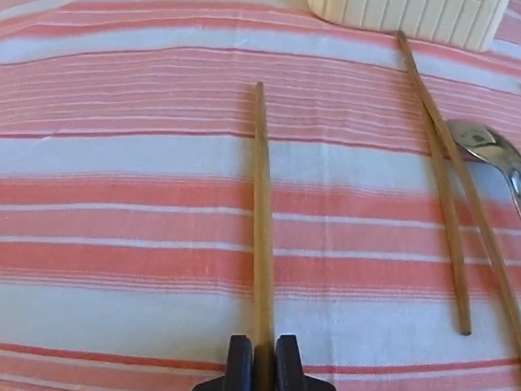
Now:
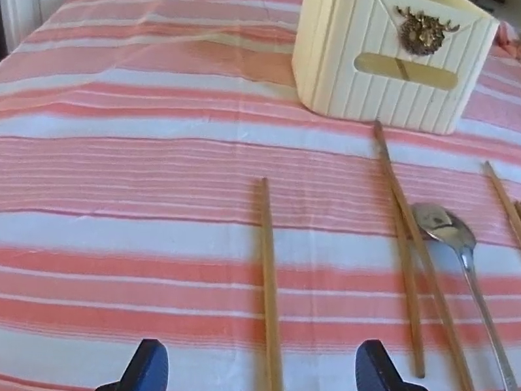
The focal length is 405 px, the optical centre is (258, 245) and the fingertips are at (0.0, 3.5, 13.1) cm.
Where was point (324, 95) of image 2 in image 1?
[338, 0]
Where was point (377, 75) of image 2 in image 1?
out of view
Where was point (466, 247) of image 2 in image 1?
[515, 170]
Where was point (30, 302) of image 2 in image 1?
out of view
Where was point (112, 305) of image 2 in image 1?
[69, 240]
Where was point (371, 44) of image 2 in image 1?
out of view
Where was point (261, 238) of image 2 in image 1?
[254, 151]
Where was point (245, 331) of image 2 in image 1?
[231, 269]
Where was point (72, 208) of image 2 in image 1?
[35, 130]
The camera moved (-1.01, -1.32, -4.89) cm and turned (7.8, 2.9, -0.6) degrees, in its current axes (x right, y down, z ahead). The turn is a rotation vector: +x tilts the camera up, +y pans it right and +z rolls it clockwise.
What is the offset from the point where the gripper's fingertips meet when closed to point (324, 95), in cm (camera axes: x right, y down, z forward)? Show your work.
In image 1: (338, 0)
Lens distortion: too large to triangulate
Estimated depth ~ 32.0 cm
Right of the camera ~ 5.5 cm
Down from the camera ~ -12.5 cm
From the fingertips = (right, down, depth) - fingertips = (5.5, -12.5, 32.0) - (0.0, 3.5, 13.1) = (5.5, -16.0, 18.9) cm
Is that point where the fingertips would close? no
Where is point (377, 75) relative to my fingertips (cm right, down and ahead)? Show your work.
In image 1: out of view, so can't triangulate
Estimated depth ~ 30.2 cm
Right of the camera ~ 9.8 cm
Down from the camera ~ -14.0 cm
From the fingertips = (right, down, depth) - fingertips = (9.8, -14.0, 30.2) - (0.0, 3.5, 13.1) = (9.8, -17.5, 17.1) cm
Is that point where the fingertips would close? no
